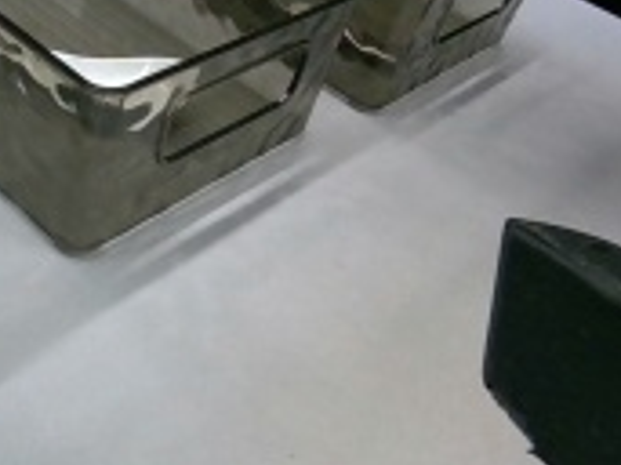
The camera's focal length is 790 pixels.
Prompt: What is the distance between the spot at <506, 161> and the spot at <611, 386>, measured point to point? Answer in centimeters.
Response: 34

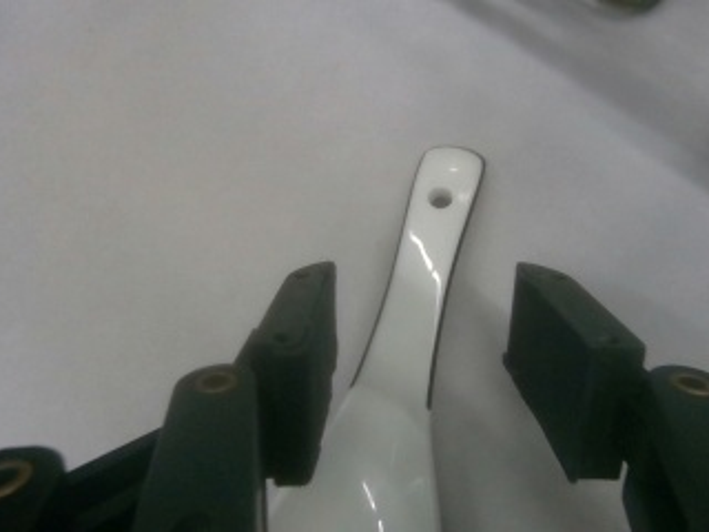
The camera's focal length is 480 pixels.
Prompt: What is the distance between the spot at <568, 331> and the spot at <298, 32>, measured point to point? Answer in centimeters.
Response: 13

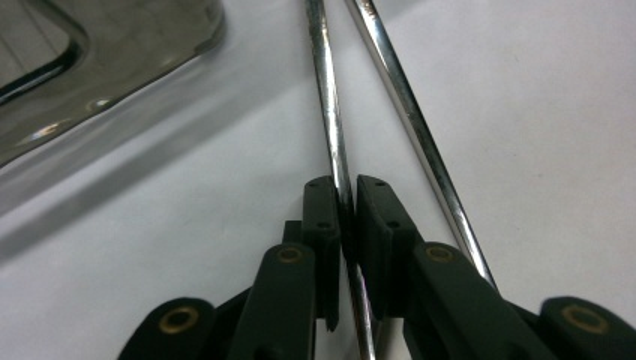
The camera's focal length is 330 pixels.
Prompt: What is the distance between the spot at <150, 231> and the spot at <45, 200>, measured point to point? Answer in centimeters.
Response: 3

